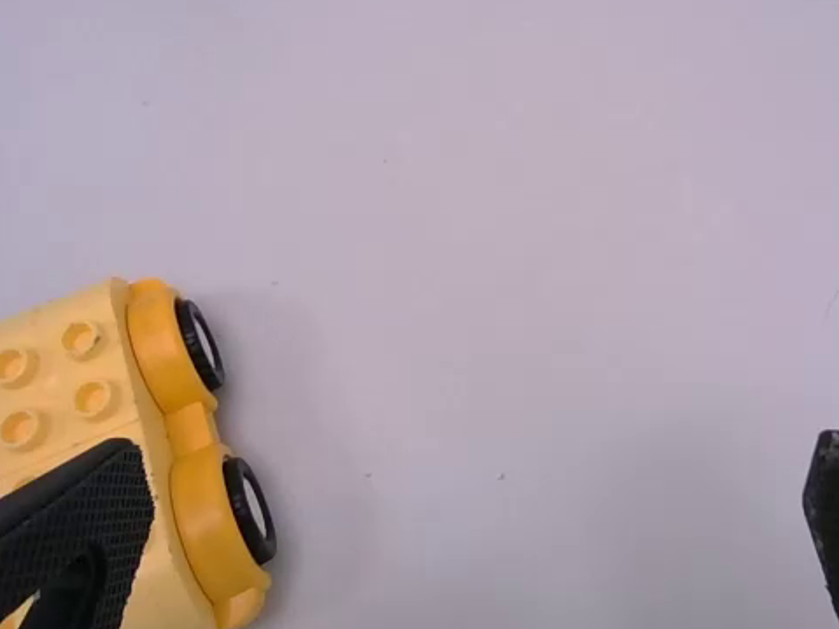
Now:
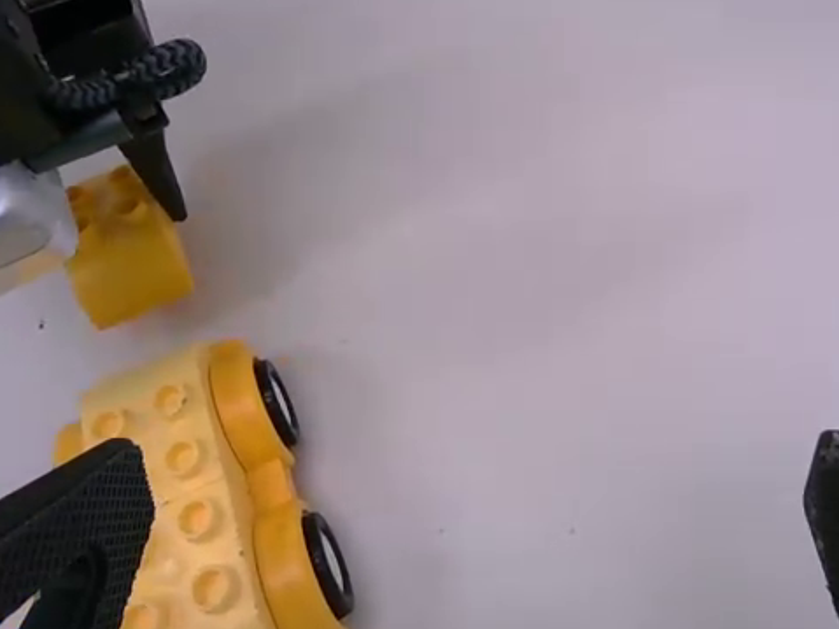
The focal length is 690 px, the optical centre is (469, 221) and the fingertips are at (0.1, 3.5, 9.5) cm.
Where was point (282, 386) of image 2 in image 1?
[206, 327]
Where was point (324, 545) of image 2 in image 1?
[247, 491]
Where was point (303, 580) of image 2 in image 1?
[223, 526]
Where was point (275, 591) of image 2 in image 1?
[192, 536]
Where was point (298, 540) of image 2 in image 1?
[219, 485]
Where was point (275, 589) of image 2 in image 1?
[193, 535]
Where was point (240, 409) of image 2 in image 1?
[160, 350]
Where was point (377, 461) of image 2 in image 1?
[304, 406]
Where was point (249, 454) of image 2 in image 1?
[168, 397]
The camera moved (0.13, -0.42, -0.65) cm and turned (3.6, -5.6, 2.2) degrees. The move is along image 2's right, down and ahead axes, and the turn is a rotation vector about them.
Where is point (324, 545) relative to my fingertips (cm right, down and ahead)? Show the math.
Match in image 1: (247, 491)
Lens distortion: small
Corrected for the turn = (247, 491) rotated by (-3.6, 5.6, -2.2) degrees = (326, 542)
Parallax in y = 542 − 545 = -3 px, too small to triangulate
Depth ≈ 17.4 cm
Right of the camera = (x − centre x) × depth / focal length = (324 − 469) × 17.4 / 690 = -3.7 cm
Down from the camera = (y − centre y) × depth / focal length = (545 − 221) × 17.4 / 690 = 8.2 cm
Offset = (right, down, depth) − fingertips = (-3.7, 8.2, 17.4) − (0.1, 3.5, 9.5) = (-3.8, 4.7, 7.9) cm
Would the fingertips close on that exact spot? no
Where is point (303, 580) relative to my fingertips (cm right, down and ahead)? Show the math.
Match in image 1: (223, 526)
Lens distortion: small
Corrected for the turn = (223, 526) rotated by (-3.6, 5.6, -2.2) degrees = (303, 578)
Parallax in y = 578 − 580 = -2 px, too small to triangulate
Depth ≈ 15.9 cm
Right of the camera = (x − centre x) × depth / focal length = (303 − 469) × 15.9 / 690 = -3.8 cm
Down from the camera = (y − centre y) × depth / focal length = (580 − 221) × 15.9 / 690 = 8.3 cm
Offset = (right, down, depth) − fingertips = (-3.8, 8.3, 15.9) − (0.1, 3.5, 9.5) = (-3.9, 4.8, 6.4) cm
Would the fingertips close on that exact spot? no
